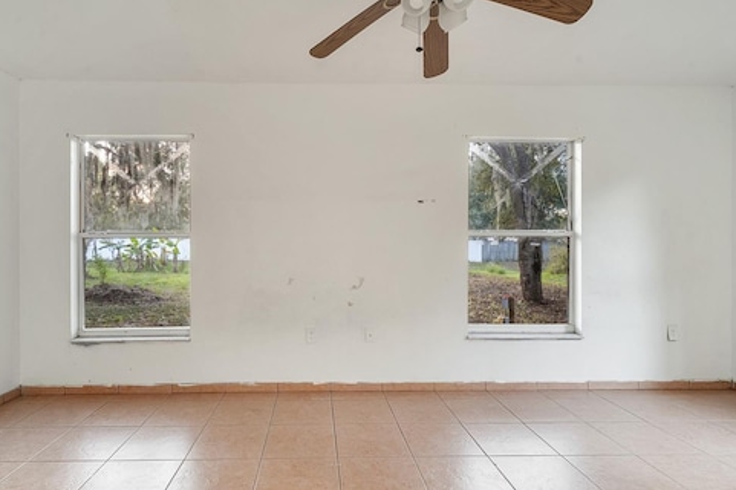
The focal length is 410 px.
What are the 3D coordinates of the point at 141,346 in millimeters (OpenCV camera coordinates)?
(-1790, 800, 3004)

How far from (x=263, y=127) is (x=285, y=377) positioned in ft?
6.52

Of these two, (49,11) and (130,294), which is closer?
(49,11)

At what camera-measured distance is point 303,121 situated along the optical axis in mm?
3198

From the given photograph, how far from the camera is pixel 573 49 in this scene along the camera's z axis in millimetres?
2812

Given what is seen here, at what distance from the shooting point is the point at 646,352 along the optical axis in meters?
3.51

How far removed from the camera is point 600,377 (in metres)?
3.46

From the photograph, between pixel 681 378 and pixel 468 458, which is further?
pixel 681 378

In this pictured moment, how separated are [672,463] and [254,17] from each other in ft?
10.9

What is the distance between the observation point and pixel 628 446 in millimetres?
2481

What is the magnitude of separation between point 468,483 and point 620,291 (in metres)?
2.28

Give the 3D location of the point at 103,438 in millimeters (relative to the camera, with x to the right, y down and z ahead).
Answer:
(-1597, 1164, 2263)

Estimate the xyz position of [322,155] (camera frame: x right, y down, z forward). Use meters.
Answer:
(-0.38, -0.71, 3.21)

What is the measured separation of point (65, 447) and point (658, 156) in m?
4.68

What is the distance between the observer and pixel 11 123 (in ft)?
9.26

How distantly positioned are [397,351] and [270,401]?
41.6 inches

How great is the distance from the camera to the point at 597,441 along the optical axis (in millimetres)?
2521

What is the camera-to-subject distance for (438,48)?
1.92 meters

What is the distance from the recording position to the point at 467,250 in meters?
3.36

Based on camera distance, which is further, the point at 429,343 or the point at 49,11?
the point at 429,343

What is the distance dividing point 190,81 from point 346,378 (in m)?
2.64
